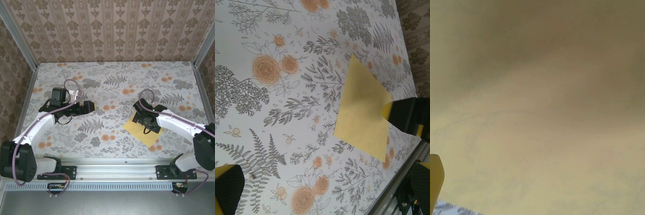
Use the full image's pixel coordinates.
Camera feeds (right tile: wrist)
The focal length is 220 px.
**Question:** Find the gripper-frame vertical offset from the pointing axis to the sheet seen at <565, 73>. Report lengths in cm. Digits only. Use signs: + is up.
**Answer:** 1.5

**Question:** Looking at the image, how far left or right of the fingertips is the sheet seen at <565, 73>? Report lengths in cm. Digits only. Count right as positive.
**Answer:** 0.9

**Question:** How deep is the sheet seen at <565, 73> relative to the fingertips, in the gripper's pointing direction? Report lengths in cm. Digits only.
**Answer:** 5.9

